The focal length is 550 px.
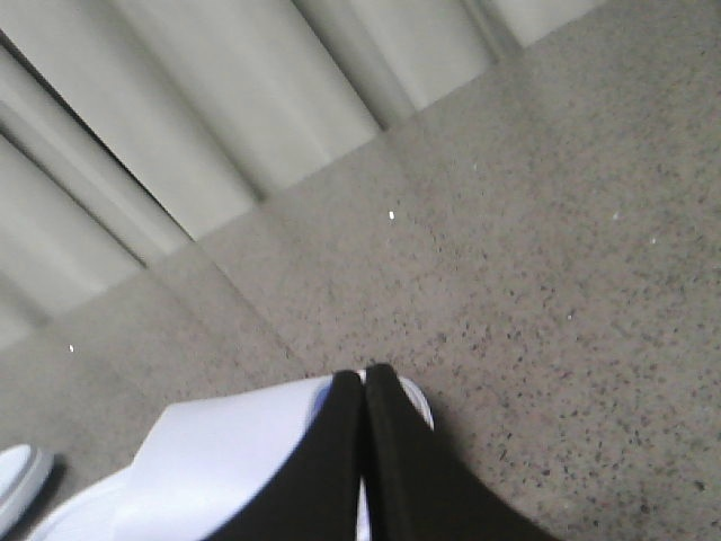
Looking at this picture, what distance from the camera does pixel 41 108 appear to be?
598 mm

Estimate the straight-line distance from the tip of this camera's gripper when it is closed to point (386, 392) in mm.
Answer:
20

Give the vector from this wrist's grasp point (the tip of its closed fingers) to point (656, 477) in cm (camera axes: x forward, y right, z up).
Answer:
(6.4, 9.4, -3.9)

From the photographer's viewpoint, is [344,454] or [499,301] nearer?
[344,454]

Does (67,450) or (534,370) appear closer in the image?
(534,370)

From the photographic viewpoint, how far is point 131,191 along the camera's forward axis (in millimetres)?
646

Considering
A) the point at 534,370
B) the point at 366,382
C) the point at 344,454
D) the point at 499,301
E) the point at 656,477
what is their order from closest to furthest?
the point at 344,454, the point at 366,382, the point at 656,477, the point at 534,370, the point at 499,301

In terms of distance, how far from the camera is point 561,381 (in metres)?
0.229

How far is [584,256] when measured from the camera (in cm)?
27.8

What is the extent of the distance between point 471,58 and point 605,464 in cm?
47.2

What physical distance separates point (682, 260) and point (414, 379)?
13.3cm

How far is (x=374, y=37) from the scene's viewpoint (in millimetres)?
565

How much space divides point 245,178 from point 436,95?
237mm

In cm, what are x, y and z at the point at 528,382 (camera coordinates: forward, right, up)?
(23.8, 7.0, -5.3)

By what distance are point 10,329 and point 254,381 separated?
0.572m

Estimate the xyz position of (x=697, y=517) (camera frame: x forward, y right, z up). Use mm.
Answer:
(166, 100, -78)

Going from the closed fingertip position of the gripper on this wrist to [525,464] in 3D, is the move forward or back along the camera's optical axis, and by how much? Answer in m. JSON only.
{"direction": "forward", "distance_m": 0.092}

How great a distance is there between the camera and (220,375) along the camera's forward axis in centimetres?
38.4

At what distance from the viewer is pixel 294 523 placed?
2.52 inches

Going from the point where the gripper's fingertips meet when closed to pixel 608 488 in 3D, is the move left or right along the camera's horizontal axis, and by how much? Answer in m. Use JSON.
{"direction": "right", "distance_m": 0.081}

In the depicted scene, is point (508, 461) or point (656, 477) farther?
point (508, 461)

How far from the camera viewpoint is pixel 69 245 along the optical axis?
68.6 centimetres

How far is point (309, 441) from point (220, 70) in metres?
0.564

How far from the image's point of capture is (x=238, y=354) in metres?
0.396

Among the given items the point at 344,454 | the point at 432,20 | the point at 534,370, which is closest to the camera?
the point at 344,454

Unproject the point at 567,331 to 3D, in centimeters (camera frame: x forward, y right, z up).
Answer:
(24.7, 9.0, -3.3)

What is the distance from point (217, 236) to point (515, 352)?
0.452 m
